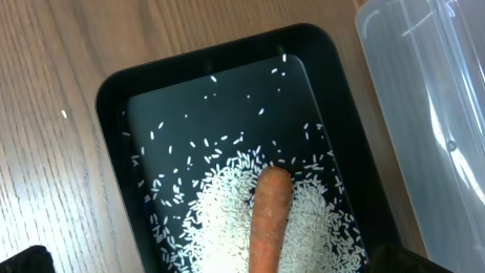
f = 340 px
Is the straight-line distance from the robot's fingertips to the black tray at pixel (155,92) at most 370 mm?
Yep.
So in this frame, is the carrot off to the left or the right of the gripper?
right
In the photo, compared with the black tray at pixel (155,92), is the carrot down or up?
down
